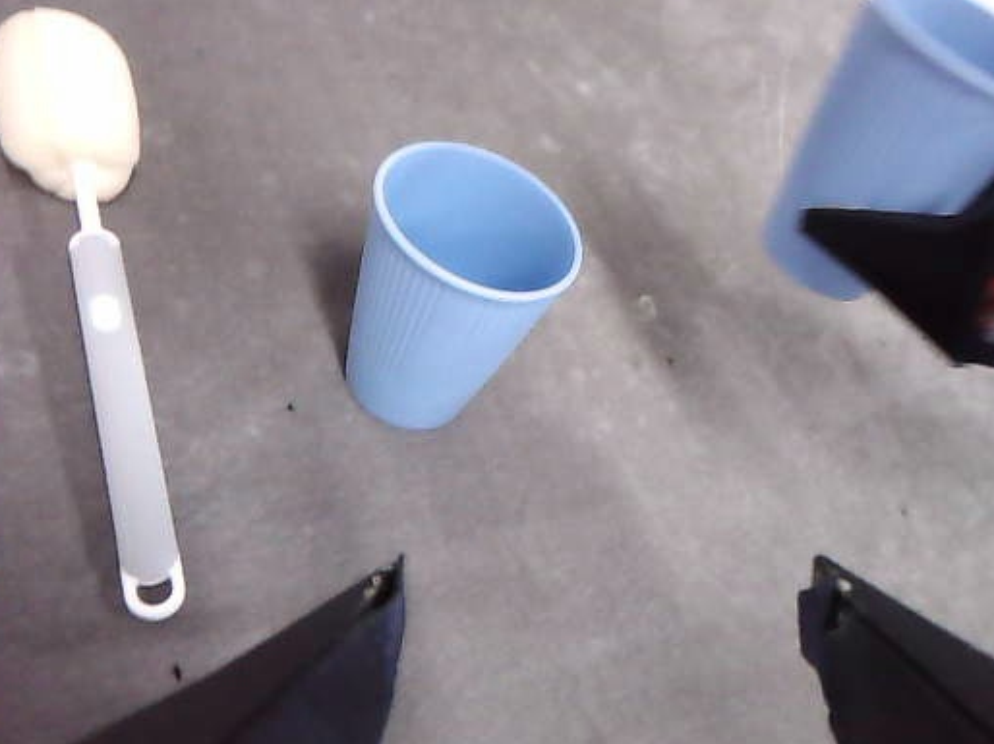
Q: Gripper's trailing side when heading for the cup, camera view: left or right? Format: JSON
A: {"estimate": "right"}
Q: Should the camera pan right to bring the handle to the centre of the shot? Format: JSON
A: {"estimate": "no"}
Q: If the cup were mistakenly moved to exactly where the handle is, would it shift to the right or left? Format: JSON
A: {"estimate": "left"}
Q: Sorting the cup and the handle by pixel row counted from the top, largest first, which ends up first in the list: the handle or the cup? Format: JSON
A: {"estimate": "the handle"}
